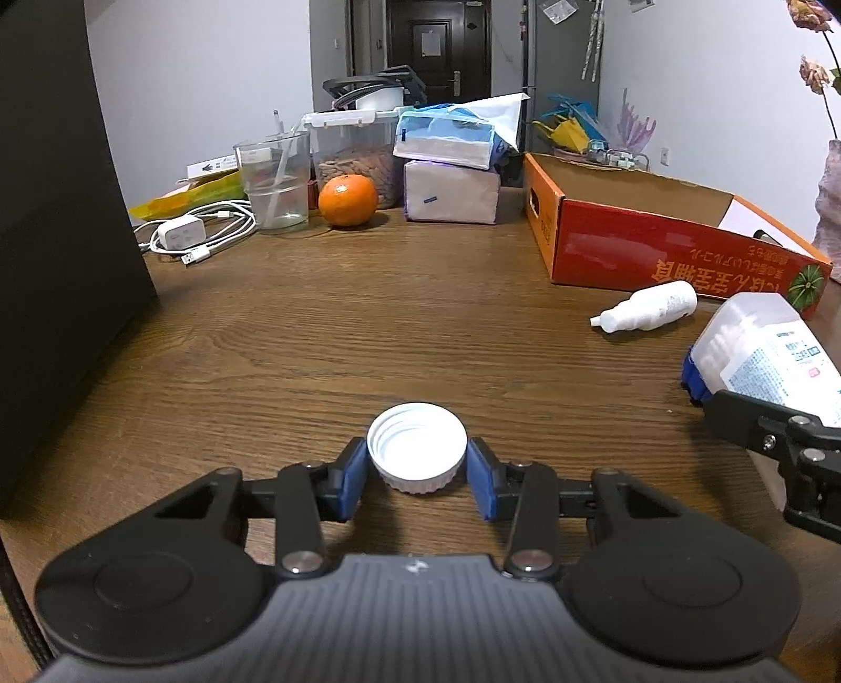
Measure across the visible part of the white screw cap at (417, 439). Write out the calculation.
Real size ≈ 3.9 cm
Opposite edges: (417, 402), (417, 494)
Size in the image = 494 - 402 = 92 px
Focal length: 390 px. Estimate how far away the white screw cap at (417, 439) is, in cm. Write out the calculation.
Depth = focal length * real size / size in the image = 390 * 3.9 / 92 = 16.5 cm
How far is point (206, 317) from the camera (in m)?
0.28
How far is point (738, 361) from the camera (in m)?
0.12
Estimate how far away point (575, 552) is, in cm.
12.9
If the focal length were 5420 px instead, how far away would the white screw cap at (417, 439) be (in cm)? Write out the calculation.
Depth = focal length * real size / size in the image = 5420 * 3.9 / 92 = 229.8 cm
